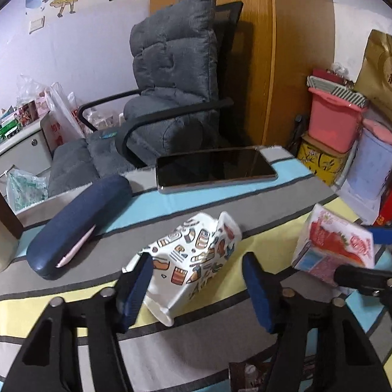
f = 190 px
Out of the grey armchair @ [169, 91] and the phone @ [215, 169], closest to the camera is the phone.
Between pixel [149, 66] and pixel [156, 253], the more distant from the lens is pixel [149, 66].
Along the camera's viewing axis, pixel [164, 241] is 136 mm out.
